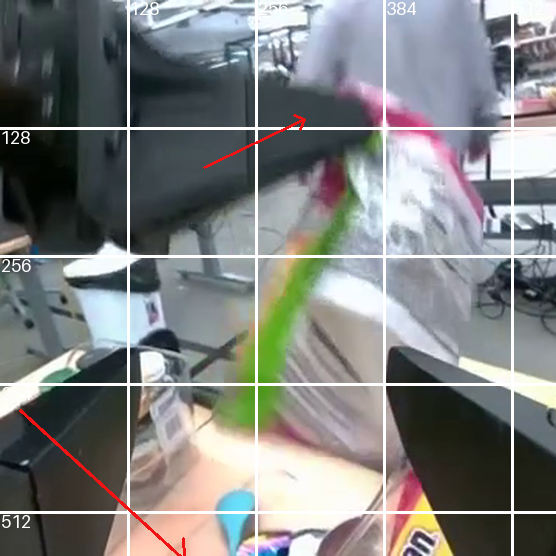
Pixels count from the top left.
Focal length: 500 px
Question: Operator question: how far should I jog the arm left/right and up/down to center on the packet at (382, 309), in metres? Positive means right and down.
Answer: (+0.031, -0.007)

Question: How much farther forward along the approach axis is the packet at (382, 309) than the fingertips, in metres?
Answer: 0.016

